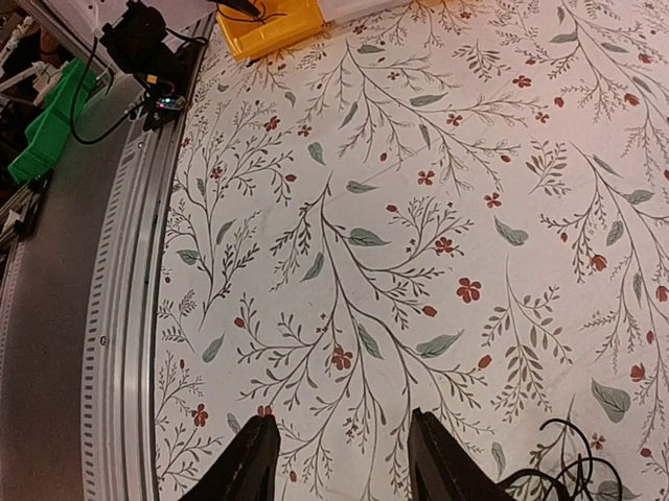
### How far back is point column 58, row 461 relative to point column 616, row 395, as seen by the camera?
0.133 m

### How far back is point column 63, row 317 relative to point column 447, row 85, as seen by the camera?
0.085 m

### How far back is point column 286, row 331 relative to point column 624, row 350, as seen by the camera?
0.091 m

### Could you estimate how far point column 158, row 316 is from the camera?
0.309 m

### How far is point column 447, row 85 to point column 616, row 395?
0.282 m

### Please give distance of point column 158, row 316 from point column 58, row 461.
0.265 m

